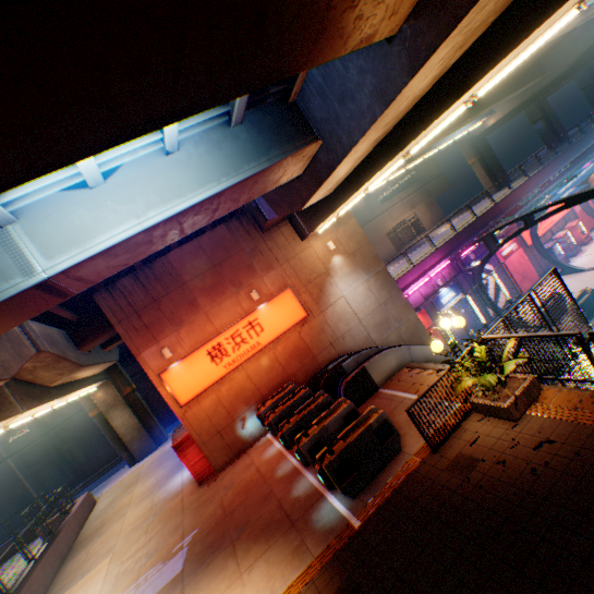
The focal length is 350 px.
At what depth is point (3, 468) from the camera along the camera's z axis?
105 feet

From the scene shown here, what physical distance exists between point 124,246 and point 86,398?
22.2 meters

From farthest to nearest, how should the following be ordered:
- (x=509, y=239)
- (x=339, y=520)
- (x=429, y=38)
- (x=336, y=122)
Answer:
(x=509, y=239), (x=336, y=122), (x=339, y=520), (x=429, y=38)

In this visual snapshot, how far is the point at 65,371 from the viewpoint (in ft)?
49.3

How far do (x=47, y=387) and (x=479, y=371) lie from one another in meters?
16.3

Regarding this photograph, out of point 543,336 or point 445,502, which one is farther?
point 543,336

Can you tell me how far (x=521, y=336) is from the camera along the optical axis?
7.43 m

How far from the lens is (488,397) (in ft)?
25.0

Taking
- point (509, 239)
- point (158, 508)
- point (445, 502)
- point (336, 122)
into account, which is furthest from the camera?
point (509, 239)

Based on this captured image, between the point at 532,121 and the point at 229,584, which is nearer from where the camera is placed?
the point at 229,584

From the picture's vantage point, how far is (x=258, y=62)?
4.65 metres

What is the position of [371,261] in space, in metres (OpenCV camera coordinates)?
(3.90, -1.90, 18.15)

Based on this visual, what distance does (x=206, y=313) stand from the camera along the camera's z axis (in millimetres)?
15274

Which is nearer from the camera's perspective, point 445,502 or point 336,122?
point 445,502

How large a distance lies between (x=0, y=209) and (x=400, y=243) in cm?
5007

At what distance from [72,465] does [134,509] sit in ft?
82.4

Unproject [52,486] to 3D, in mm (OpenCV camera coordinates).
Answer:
(-23166, 17996, 33947)

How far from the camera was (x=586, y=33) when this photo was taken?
26.8 m

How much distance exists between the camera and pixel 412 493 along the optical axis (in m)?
7.11

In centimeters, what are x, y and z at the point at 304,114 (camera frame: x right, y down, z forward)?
(21, -487, 926)

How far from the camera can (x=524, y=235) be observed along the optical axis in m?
27.4

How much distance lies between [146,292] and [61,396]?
6211 millimetres

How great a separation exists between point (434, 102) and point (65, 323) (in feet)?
57.5
